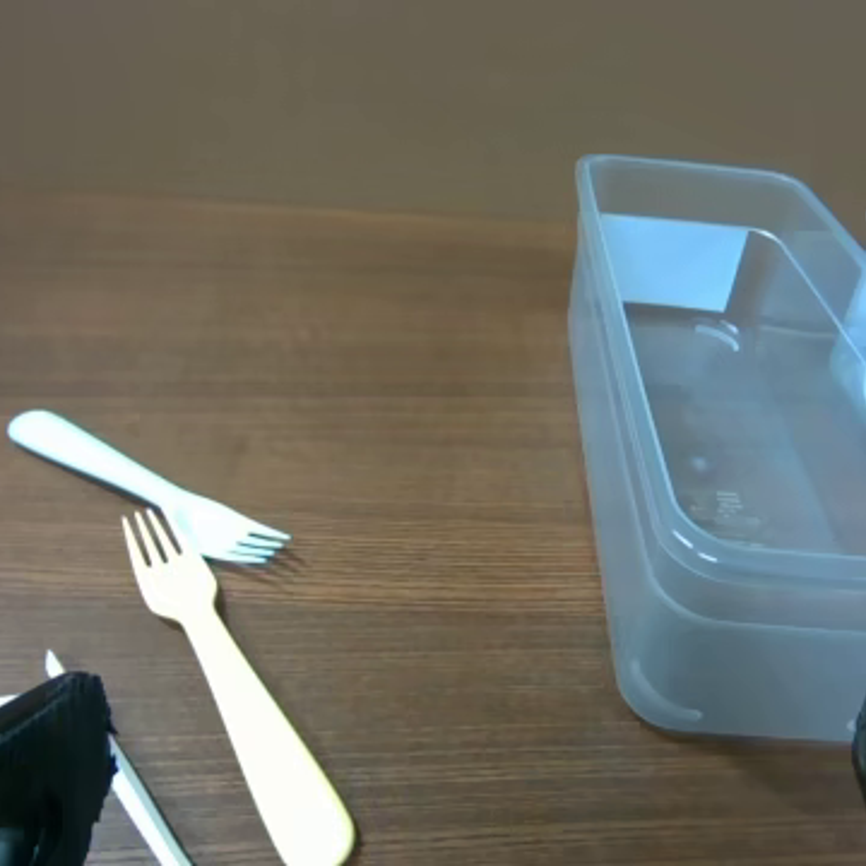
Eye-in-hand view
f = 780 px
Prompt: Scanning this image left to right, as in English, would you reach the white plastic fork at (232,540) before or after the centre? Return JSON.
Response: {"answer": "before"}

Prompt: Would taping a card over the left half of the image leave the cream fork at (297,797) mostly uncovered? Return JSON.
Response: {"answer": "no"}

